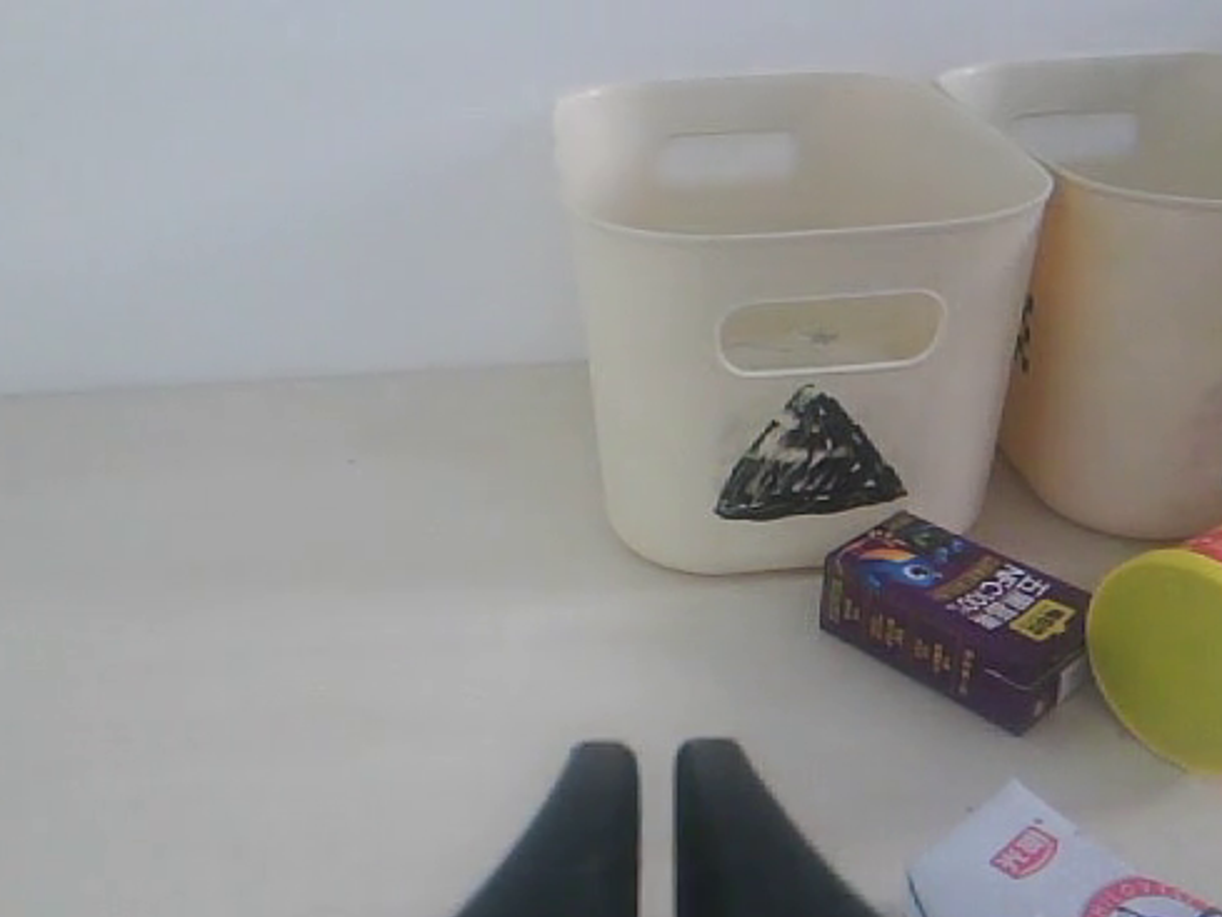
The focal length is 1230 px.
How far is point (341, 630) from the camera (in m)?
0.462
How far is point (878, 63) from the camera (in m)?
0.616
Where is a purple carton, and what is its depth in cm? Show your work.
Location: (973, 623)
Opposite edges: (833, 554), (1083, 679)
Size in pixels = √((1083 − 833)² + (679 − 554)²) = 280 px
Physical size ≈ 9.4 cm
Distance from the camera = focal length × physical size / size in pixels = 1230 × 9.4 / 280 = 41.3 cm
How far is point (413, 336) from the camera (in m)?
0.663
